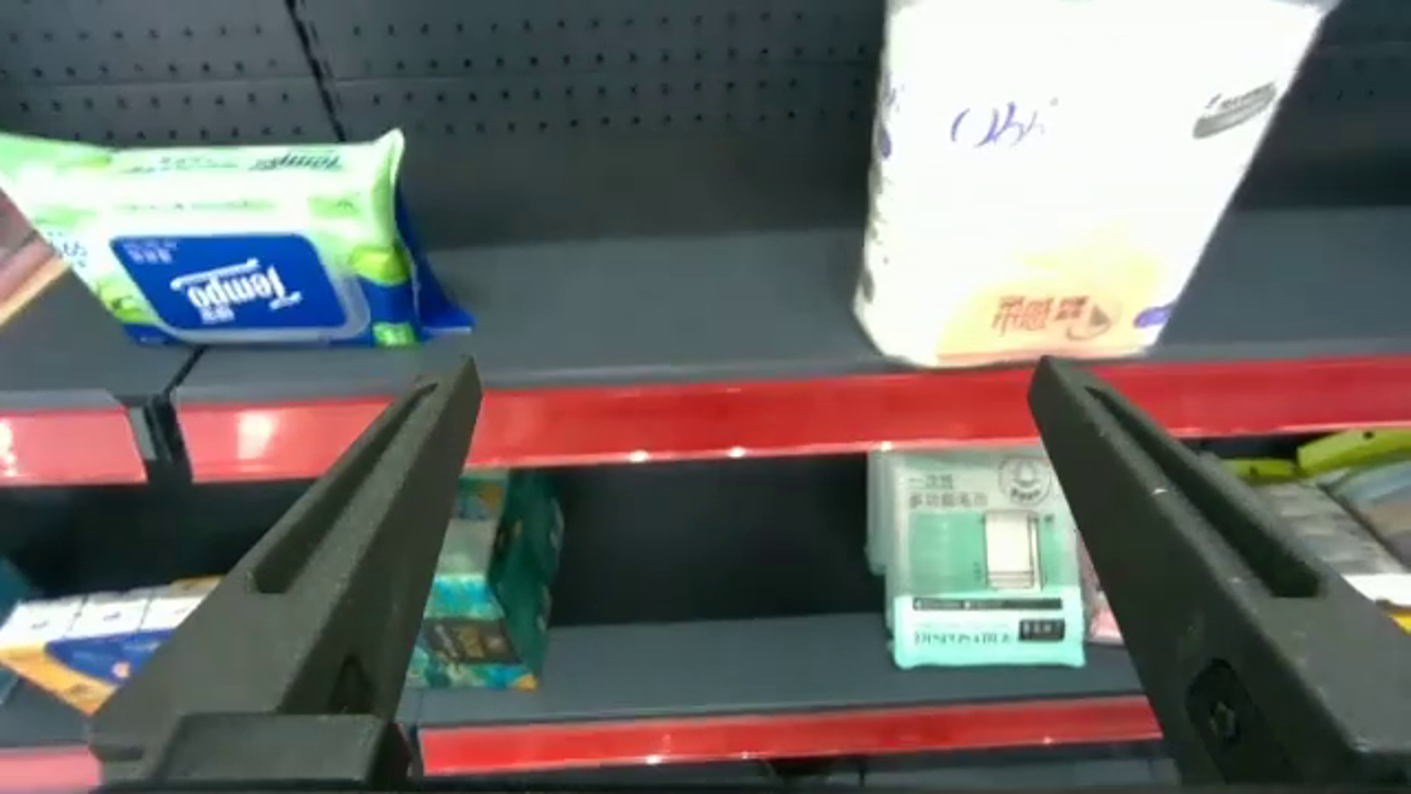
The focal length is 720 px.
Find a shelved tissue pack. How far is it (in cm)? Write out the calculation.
Location: (237, 243)
Edge pixels: (234, 148), (236, 342)
Size in the image = sqrt((236 - 234)^2 + (342 - 148)^2) = 194 px
Actual size: about 9.5 cm
Distance from the camera = focal length * actual size / size in the image = 720 * 9.5 / 194 = 35.3 cm
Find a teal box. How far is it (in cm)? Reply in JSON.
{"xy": [481, 640], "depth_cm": 56.5}
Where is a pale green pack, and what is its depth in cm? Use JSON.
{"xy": [982, 565], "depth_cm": 64.7}
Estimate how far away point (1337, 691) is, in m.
0.066
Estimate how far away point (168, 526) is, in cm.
73.6
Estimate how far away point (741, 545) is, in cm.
73.0
